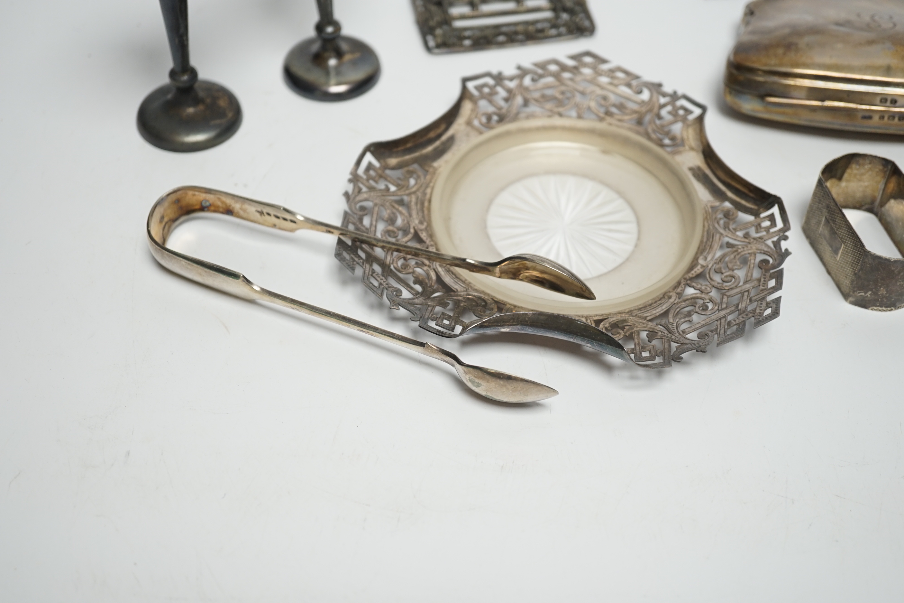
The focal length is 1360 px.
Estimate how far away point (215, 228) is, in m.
0.439
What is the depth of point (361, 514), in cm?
38.1
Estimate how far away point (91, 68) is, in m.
0.490
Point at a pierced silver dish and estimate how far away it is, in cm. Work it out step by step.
Location: (570, 211)
Endpoints: (350, 178), (784, 239)
Apparent span = √((784 − 350)² + (239 − 178)²) = 438 px
True span ≈ 14.0 cm
Distance from the camera = focal length × true span / apparent span = 1360 × 14.0 / 438 = 43.5 cm
